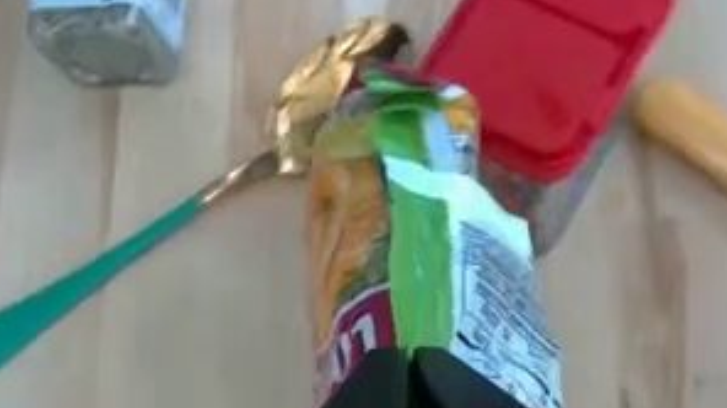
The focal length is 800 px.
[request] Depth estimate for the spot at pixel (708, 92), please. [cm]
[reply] 27.5
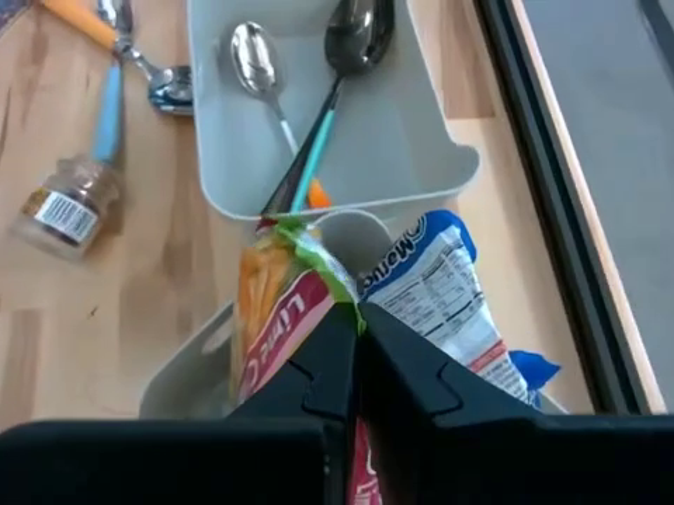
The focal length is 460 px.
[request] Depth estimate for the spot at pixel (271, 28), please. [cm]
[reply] 33.5
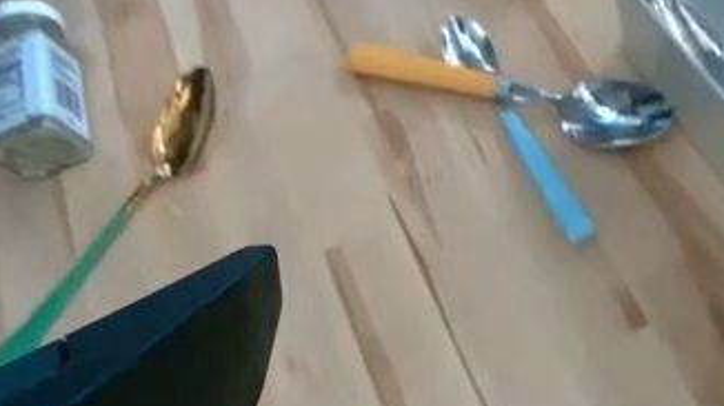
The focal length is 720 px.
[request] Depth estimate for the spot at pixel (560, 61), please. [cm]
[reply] 39.4
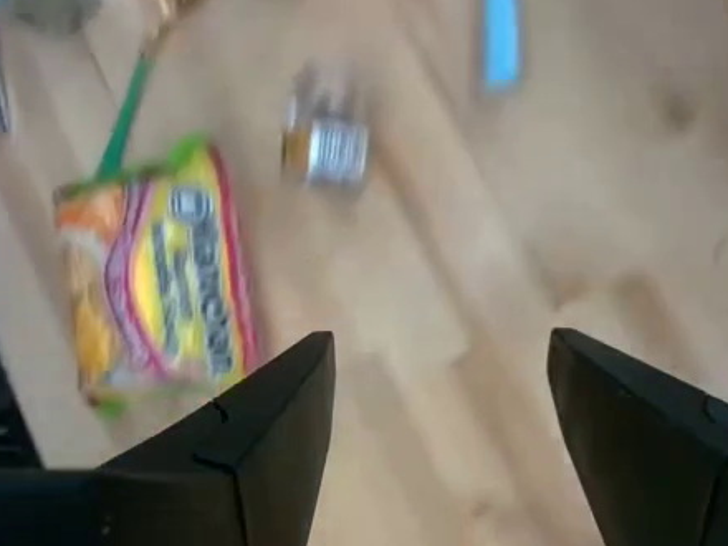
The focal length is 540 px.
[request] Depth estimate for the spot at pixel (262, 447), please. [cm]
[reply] 6.7
